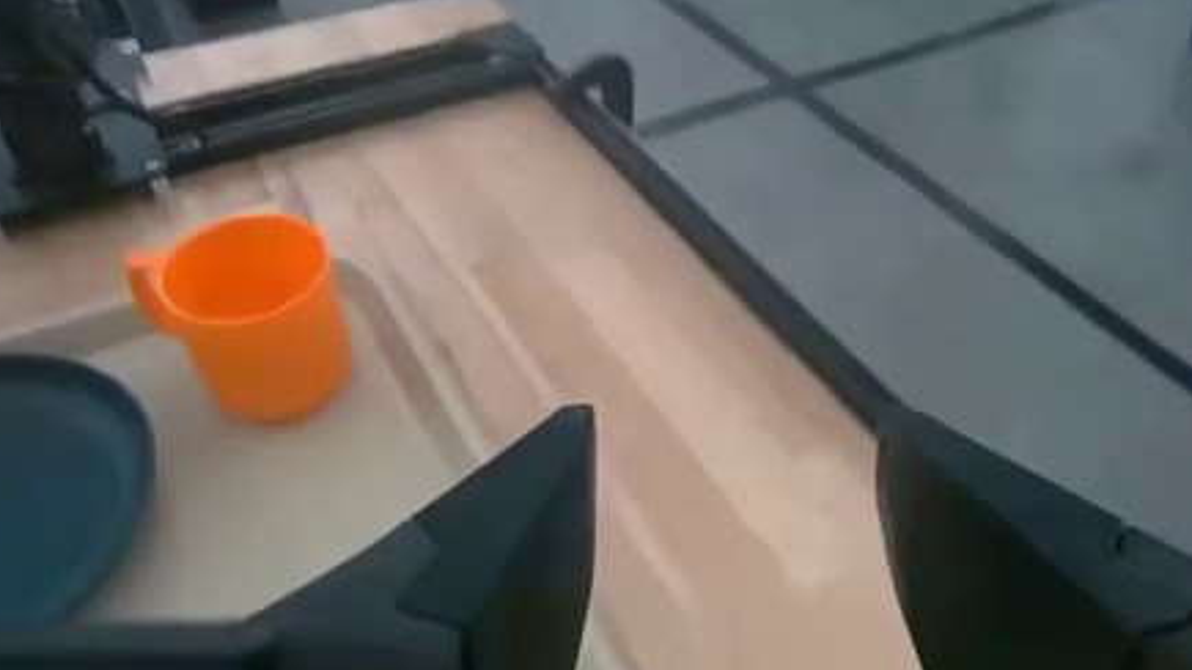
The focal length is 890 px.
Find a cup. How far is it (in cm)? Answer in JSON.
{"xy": [234, 289], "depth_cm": 49.6}
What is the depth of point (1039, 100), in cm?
268.5
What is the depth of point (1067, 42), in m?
2.954
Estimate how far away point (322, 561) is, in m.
0.446
